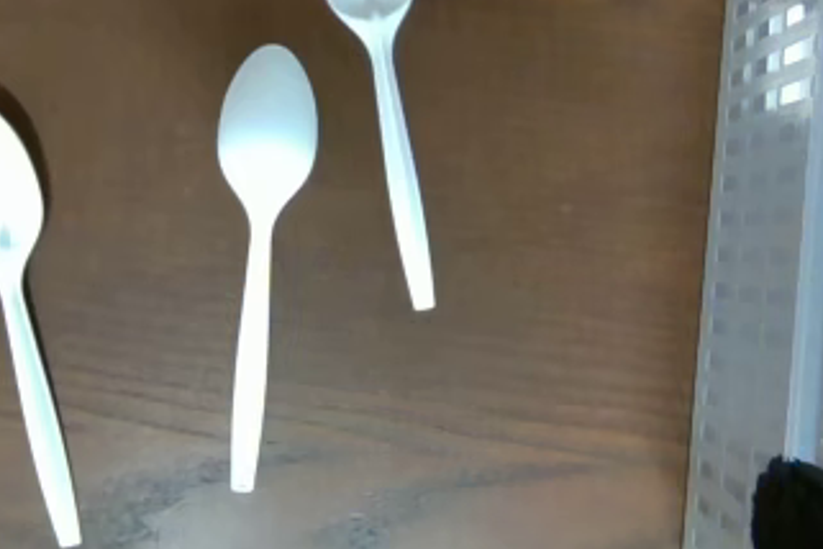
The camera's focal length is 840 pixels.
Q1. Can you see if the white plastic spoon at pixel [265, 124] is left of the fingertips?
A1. Yes.

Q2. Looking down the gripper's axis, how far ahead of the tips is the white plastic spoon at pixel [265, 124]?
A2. ~227 millimetres.

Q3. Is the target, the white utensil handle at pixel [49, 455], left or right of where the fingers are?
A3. Left.

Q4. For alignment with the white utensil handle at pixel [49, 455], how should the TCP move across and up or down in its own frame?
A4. 113 millimetres left; 145 millimetres down.

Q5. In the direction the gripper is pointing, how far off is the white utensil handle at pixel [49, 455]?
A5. ~167 millimetres.

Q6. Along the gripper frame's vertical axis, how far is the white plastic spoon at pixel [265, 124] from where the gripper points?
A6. 37 millimetres down.

